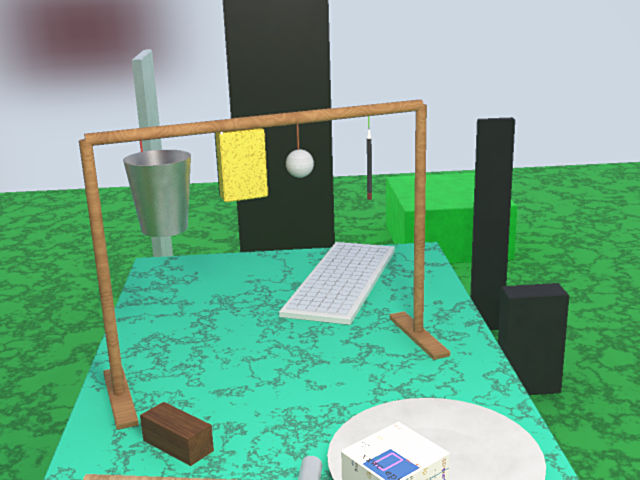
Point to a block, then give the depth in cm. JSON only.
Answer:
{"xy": [177, 433], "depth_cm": 100.0}

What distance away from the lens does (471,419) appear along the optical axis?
106.1 centimetres

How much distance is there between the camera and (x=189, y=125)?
105.9 centimetres

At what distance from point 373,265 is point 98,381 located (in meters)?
0.598

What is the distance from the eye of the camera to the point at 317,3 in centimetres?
274.1

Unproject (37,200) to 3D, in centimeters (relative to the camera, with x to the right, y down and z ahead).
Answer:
(-186.3, -26.0, 521.8)

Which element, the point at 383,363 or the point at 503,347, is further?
the point at 503,347

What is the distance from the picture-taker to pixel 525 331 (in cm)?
268.9

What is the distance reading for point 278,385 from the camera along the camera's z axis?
1.181 metres

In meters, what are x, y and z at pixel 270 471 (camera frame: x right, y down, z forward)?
(-0.062, 0.288, 0.986)

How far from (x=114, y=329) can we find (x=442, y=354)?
1.640 feet

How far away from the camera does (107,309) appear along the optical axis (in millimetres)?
1097

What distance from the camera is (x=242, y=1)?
272.2 centimetres

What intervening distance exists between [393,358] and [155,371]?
0.373 m

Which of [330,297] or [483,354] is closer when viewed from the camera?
[483,354]

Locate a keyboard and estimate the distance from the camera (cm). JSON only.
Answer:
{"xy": [338, 284], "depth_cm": 148.7}

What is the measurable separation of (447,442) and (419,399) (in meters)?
0.092

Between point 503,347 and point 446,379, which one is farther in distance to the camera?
point 503,347

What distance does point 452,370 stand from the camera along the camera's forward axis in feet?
3.958
